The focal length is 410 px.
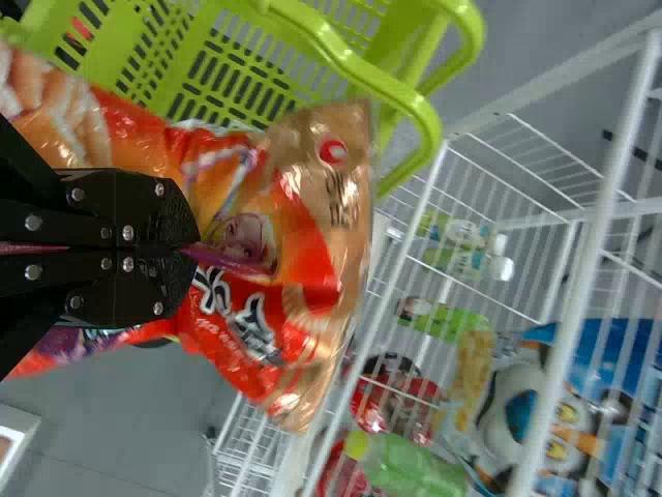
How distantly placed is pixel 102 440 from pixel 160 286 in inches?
43.20

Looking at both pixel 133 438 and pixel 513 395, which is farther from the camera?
pixel 133 438

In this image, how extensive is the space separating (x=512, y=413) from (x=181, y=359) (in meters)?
0.847

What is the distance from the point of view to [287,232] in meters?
0.174

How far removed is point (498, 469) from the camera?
0.459 m

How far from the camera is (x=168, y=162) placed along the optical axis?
197 millimetres

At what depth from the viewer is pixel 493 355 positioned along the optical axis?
498 mm

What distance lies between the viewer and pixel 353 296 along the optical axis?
0.174 meters

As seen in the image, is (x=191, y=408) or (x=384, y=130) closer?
(x=384, y=130)

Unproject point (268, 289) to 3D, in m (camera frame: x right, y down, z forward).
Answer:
(-0.028, 0.018, 0.171)

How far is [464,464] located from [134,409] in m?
0.852

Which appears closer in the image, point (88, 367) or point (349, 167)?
point (349, 167)

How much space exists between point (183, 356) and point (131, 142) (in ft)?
3.201

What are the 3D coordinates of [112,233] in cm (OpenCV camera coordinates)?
(-6.7, -0.4, 12.2)

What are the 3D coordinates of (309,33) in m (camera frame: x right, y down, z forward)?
(-0.010, -0.084, 0.160)

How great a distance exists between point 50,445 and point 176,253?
44.09 inches

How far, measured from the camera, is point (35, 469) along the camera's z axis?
95.1cm

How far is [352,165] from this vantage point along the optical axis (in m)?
0.180

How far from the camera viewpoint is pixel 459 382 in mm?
522

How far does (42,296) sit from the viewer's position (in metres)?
0.106

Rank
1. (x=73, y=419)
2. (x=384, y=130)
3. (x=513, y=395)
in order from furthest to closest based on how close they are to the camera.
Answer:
(x=73, y=419) → (x=513, y=395) → (x=384, y=130)

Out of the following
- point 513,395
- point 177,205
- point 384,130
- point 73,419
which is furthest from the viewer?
point 73,419

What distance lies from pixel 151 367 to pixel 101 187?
1043mm
